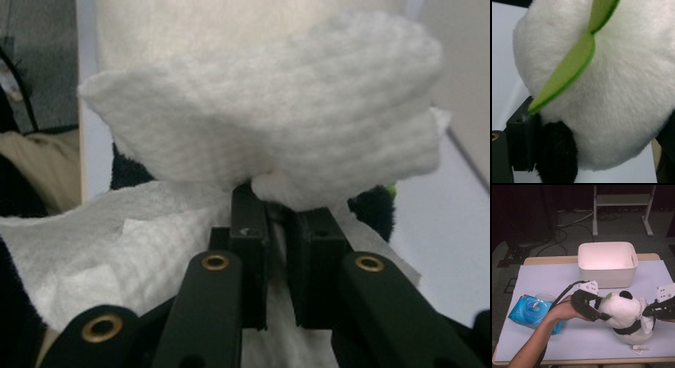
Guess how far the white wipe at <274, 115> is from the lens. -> 7.7 cm
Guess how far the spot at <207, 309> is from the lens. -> 5.7 cm
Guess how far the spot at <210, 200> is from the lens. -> 12.0 cm
